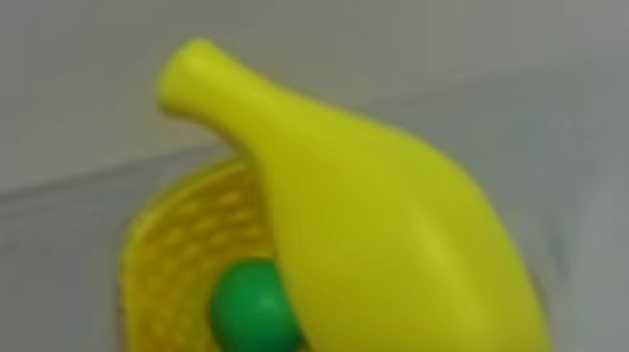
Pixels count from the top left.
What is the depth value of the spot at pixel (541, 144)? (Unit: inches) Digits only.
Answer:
23.2
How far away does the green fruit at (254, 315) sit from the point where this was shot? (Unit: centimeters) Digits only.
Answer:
51.0
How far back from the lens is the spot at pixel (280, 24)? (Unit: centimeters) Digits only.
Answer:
54.6
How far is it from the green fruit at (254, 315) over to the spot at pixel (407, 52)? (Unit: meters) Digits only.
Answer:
0.234
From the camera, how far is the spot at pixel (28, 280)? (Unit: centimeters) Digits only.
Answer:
63.8
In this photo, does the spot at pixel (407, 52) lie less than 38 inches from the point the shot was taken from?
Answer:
Yes.
